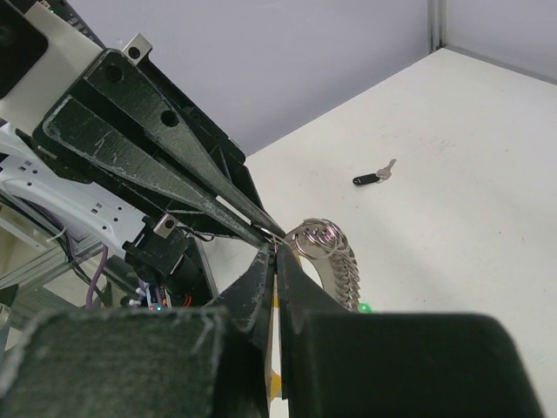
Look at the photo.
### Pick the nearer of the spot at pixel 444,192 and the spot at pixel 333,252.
the spot at pixel 333,252

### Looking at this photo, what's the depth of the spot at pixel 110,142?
16.2 centimetres

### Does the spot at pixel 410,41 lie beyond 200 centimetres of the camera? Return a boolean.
false

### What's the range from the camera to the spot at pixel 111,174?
18.1 centimetres

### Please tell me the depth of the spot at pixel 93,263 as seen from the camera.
79.0 centimetres

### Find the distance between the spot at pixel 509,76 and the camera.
66.0 centimetres

